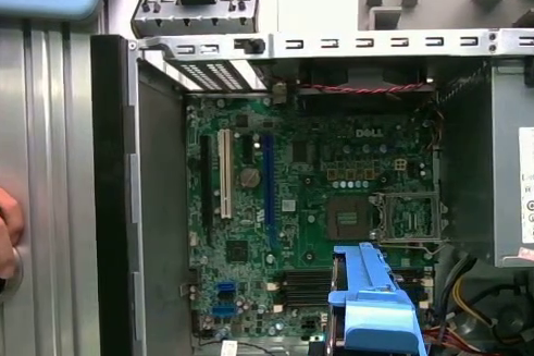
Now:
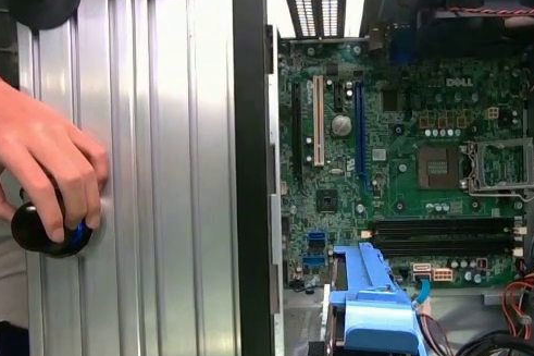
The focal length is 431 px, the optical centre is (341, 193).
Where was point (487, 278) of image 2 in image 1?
hidden
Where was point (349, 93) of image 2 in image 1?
[257, 145]
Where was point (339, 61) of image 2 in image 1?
[249, 112]
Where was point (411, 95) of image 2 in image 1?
[321, 146]
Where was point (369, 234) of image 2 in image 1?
[276, 286]
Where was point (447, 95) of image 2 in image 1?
[356, 146]
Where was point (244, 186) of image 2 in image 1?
[104, 266]
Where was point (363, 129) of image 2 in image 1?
[272, 180]
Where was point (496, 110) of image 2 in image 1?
[403, 162]
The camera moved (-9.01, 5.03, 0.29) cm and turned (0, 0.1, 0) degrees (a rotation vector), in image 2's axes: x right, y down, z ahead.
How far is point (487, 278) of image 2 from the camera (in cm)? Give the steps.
In image 1: hidden, so can't triangulate
Estimated depth ≈ 42.9 cm
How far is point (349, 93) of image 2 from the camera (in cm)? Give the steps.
In image 1: (257, 145)
Lens distortion: small
Without the rotation = (257, 145) rotated by (0, -0.1, 0) degrees = (256, 145)
Parallax in x = 256 - 349 = -93 px
Pixels from centre = 256 - 341 = -85 px
Depth = (focal length * move right - pixels from centre * move ahead) / parallax = (431 * (-9.01) - (-85) * 0.29) / (-93) = (-3883.31 - (-24.65)) / (-93) = -3858.66 / (-93) = 41.5 cm
